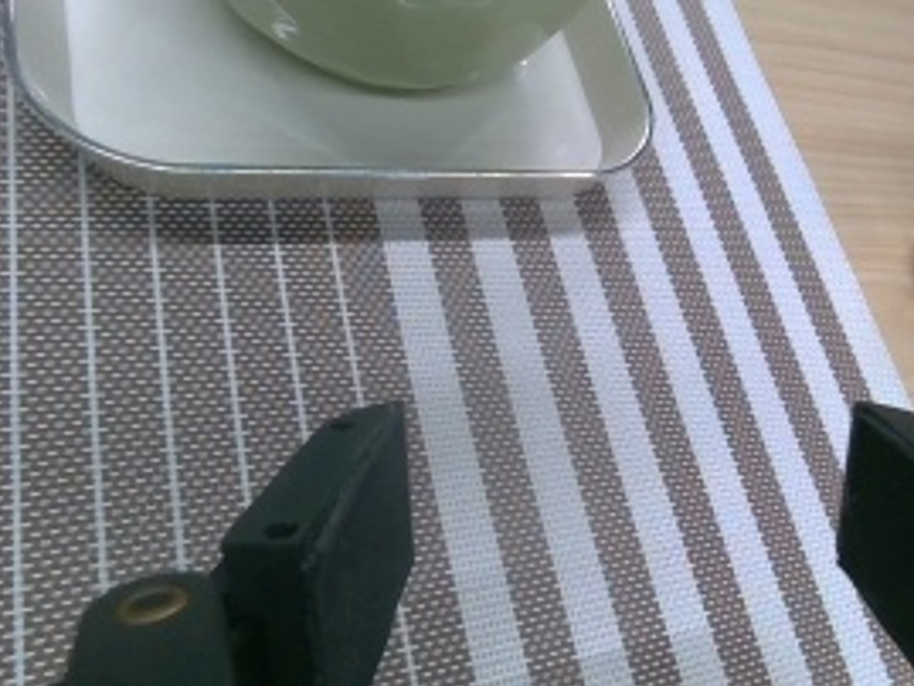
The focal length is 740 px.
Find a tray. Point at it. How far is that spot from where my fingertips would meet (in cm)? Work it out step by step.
Where the fingertips would meet: at (617, 456), depth ≈ 11.4 cm
Tray: at (348, 144), depth ≈ 18.7 cm
Ahead = object depth - fingertip depth = 18.7 - 11.4 = 7.3 cm
Right of the fingertips ≈ -6.2 cm
Down from the fingertips ≈ -7.4 cm
Distance = sqrt(ahead^2 + right^2 + down^2) = sqrt(7.3^2 + (-6.2)^2 + (-7.4)^2) = 12.1 cm
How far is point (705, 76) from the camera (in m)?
0.25
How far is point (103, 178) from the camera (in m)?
0.16
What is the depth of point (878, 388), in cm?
22.2
